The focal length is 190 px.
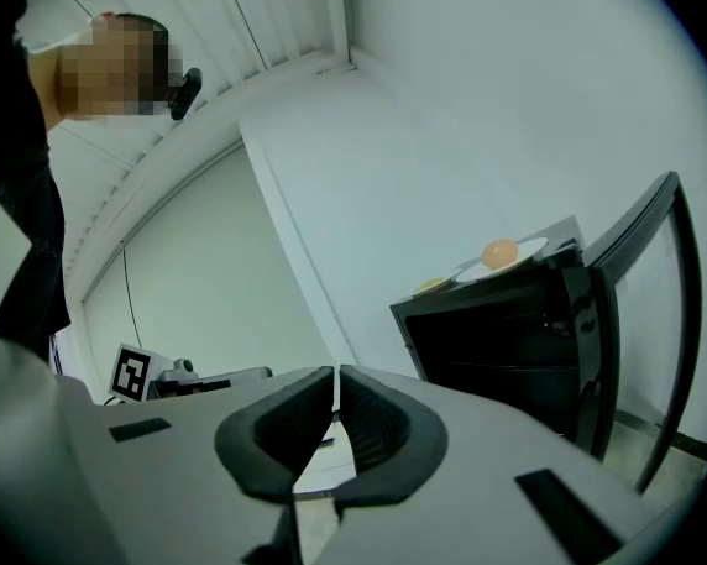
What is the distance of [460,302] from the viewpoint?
11.14 inches

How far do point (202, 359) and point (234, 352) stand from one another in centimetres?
30.3

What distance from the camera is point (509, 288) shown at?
0.207m

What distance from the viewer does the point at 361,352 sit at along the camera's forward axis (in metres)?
0.842

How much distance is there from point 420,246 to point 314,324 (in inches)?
26.78

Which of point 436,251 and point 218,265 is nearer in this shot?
point 436,251

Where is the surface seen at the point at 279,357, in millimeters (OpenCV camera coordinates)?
(-423, 443, 1002)

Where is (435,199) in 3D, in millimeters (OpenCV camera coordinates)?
(410, -406, 842)

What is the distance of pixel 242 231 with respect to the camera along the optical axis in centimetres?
106.1

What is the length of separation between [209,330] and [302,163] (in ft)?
3.940

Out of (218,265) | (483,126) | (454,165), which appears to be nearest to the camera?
(483,126)

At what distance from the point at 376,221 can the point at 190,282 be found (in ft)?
4.265

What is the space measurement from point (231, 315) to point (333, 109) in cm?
147.0

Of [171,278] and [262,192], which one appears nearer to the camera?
[262,192]

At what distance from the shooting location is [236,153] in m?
1.121

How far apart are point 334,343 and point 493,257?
0.739m

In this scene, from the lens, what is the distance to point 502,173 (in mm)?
647

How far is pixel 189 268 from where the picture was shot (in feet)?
3.482

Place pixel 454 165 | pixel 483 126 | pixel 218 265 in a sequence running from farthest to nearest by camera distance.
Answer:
pixel 218 265
pixel 454 165
pixel 483 126

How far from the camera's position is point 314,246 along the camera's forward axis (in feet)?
2.884

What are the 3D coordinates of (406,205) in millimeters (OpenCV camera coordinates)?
(258, -370, 855)

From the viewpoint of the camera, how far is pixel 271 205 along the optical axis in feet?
2.957
